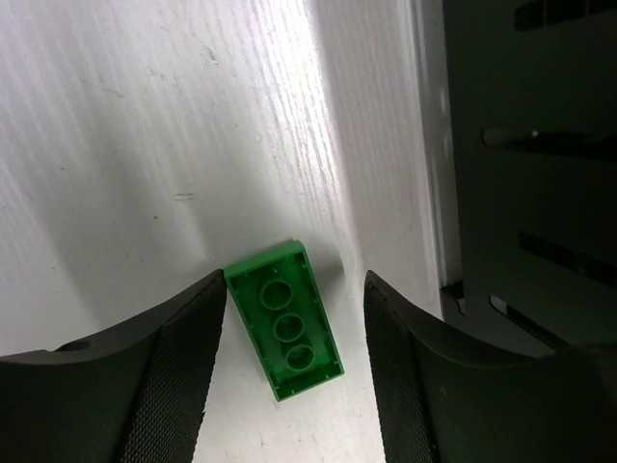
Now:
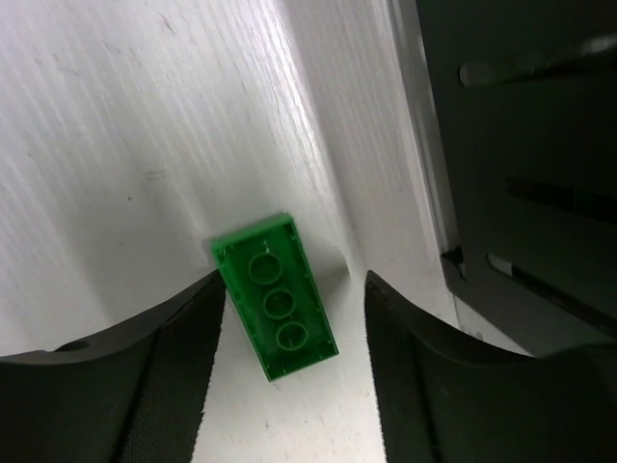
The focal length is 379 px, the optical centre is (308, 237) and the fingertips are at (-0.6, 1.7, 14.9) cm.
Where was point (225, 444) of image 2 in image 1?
[219, 459]
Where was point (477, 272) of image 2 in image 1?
[477, 309]
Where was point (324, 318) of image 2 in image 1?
[331, 340]
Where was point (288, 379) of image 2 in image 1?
[293, 399]
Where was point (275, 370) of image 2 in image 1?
[284, 391]
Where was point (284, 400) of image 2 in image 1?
[282, 420]
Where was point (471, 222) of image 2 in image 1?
[477, 264]
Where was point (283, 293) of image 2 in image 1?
[293, 317]
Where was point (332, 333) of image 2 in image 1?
[338, 353]
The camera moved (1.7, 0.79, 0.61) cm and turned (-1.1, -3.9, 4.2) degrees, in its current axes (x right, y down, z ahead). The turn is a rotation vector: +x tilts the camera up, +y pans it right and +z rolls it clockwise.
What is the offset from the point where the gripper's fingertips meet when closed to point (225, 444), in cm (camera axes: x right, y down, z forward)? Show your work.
Same point in image 1: (219, 459)
Lens distortion: small
Without the rotation = (219, 459) rotated by (1.1, 3.9, -4.2) degrees = (262, 452)
Parallax in x = 262 - 225 = 37 px
Pixels from centre = 262 - 308 = -46 px
Depth = (focal length · move right - pixels from centre · move ahead) / parallax = (379 · 1.7 - (-46) · 0.61) / 37 = (644.3 - (-28.06)) / 37 = 672.36 / 37 = 18.2 cm
Right of the camera = (x - centre x) · depth / focal length = (225 - 308) · 18.2 / 379 = -4.0 cm
Down from the camera = (y - centre y) · depth / focal length = (444 - 237) · 18.2 / 379 = 9.9 cm
From the fingertips = (right, down, depth) - fingertips = (-4.0, 9.9, 18.2) - (-0.6, 1.7, 14.9) = (-3.4, 8.2, 3.3) cm
Between the fingers? no
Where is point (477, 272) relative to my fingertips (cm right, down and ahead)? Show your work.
Same point in image 1: (477, 309)
Lens distortion: small
Without the rotation = (477, 309) rotated by (1.1, 3.9, -4.2) degrees = (513, 290)
Parallax in x = 513 - 477 = 36 px
Pixels from centre = 513 - 308 = 205 px
Depth = (focal length · move right - pixels from centre · move ahead) / parallax = (379 · 1.7 - 205 · 0.61) / 36 = (644.3 - 125.05) / 36 = 519.25 / 36 = 14.4 cm
Right of the camera = (x - centre x) · depth / focal length = (477 - 308) · 14.4 / 379 = 6.4 cm
Down from the camera = (y - centre y) · depth / focal length = (272 - 237) · 14.4 / 379 = 1.3 cm
From the fingertips = (right, down, depth) - fingertips = (6.4, 1.3, 14.4) - (-0.6, 1.7, 14.9) = (7.0, -0.4, -0.5) cm
Between the fingers? no
